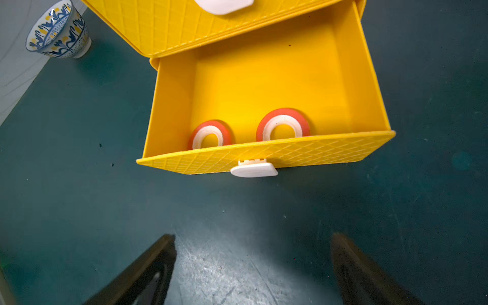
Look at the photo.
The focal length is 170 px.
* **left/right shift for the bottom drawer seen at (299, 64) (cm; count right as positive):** 6
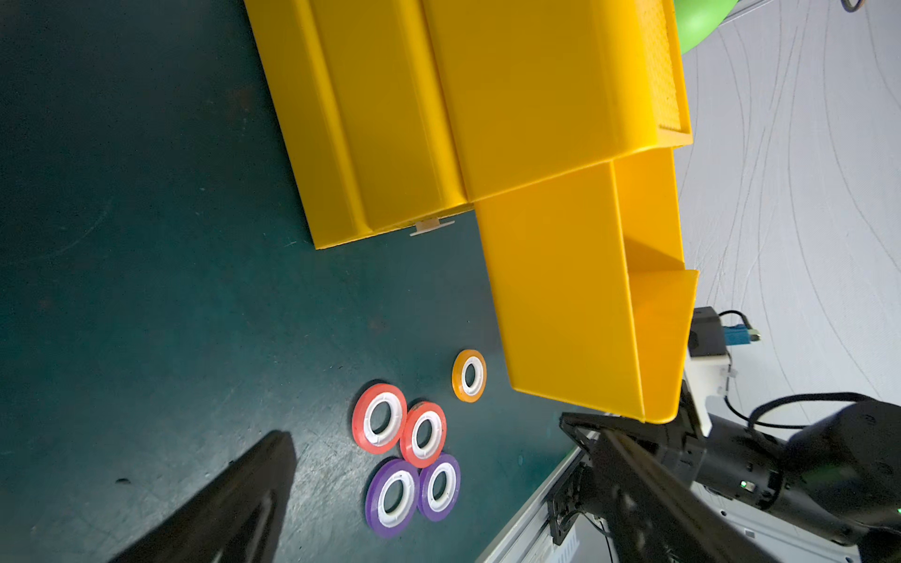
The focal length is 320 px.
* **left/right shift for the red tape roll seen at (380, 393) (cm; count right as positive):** -6
